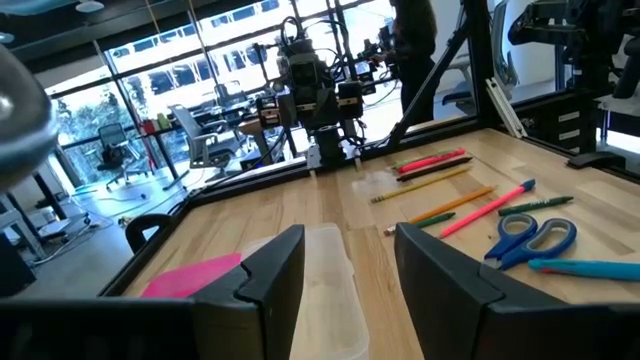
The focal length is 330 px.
Does the green pen near [561, 200] lie closer than 310 millimetres to the tips of the claw?
No.
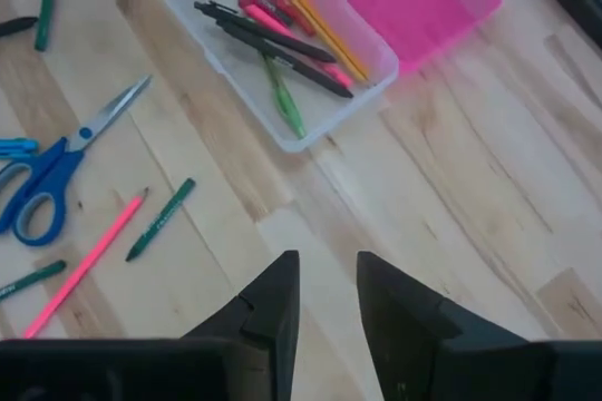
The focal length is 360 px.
Does the green pen near [173, 205] lie closer than 500 millimetres to the tips of the claw?
Yes.
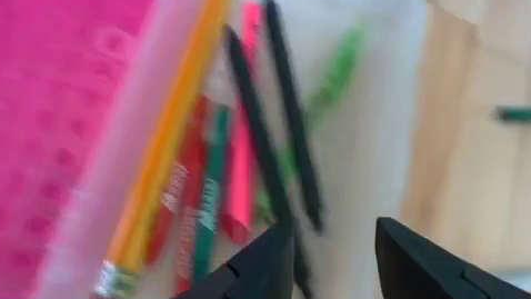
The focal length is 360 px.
Does the pink pen near [237, 215] lie closer than 100 millimetres to the tips of the claw?
Yes.
